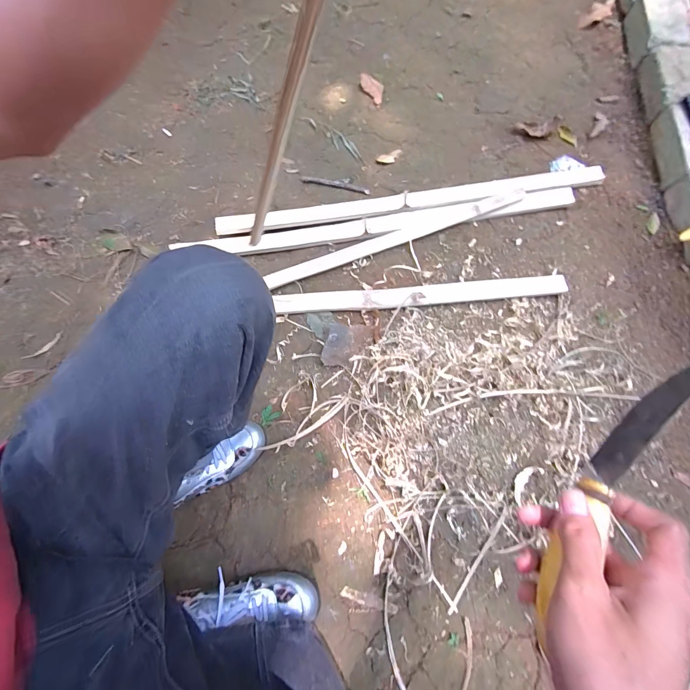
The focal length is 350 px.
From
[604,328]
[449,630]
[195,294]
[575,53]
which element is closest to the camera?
[195,294]

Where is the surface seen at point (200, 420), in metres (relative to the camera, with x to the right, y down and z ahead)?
(-0.133, 0.070, 0.322)

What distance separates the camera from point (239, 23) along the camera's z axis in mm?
1079

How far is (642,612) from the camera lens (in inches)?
6.49

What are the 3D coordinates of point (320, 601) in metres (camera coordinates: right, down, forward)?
(-0.038, 0.392, 0.536)

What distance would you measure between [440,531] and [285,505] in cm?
26.1

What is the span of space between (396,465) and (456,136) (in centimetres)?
82.6

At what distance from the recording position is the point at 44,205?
2.665 ft

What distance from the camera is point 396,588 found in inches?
22.13

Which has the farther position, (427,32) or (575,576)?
(427,32)

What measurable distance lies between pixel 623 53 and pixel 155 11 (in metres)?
1.358

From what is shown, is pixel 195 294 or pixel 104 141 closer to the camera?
pixel 195 294

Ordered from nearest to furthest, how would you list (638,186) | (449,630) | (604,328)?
(449,630), (604,328), (638,186)

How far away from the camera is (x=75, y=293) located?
718mm

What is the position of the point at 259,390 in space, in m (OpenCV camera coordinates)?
(-0.161, 0.085, 0.658)

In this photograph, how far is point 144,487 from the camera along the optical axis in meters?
0.332

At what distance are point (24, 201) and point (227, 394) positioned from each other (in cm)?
92.4

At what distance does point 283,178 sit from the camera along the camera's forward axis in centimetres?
82.0

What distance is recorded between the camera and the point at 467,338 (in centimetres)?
69.0

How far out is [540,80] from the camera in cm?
95.8

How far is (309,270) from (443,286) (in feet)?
0.921

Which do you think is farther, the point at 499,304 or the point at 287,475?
the point at 499,304

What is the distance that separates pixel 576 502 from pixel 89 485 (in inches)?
15.28
